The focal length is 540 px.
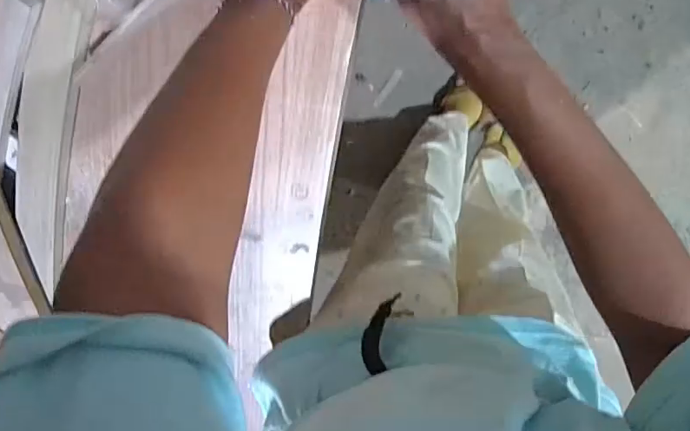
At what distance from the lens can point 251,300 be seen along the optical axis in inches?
18.82

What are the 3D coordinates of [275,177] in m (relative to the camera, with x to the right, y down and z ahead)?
(-0.054, -0.030, 0.413)

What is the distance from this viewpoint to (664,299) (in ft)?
0.776

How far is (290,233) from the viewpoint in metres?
0.436

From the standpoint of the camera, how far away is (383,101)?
45.24 inches

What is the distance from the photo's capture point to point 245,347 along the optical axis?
0.506 metres

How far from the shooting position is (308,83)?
0.372 metres

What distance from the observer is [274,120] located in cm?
39.1

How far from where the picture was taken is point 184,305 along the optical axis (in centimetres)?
18.3

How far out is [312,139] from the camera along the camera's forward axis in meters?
0.391

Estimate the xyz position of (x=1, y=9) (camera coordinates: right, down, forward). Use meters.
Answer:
(-0.272, -0.172, 0.337)
